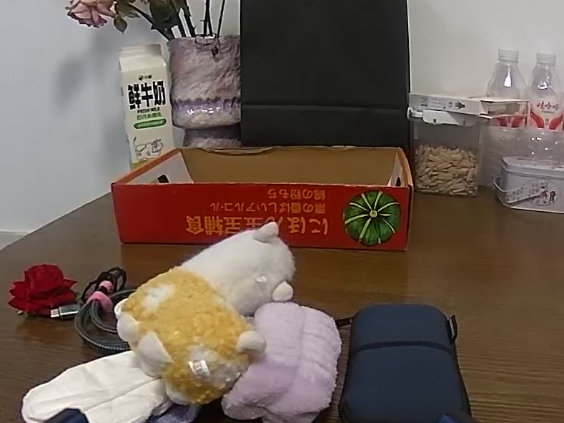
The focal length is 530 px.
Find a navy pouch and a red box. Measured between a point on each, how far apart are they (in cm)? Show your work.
Navy pouch: at (404, 378), depth ≈ 29.3 cm
Red box: at (329, 197), depth ≈ 53.0 cm
Difference across the image ≈ 14.4 cm
Depth difference = 53.0 − 29.3 = 23.7 cm
Total distance = √(difference across the image² + depth difference²) = √(14.4² + 23.7²) = 27.7 cm
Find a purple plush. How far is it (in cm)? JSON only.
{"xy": [285, 387], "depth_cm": 27.5}
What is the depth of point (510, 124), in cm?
71.3
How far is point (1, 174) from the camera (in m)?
1.13
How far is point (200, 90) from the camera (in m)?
0.78
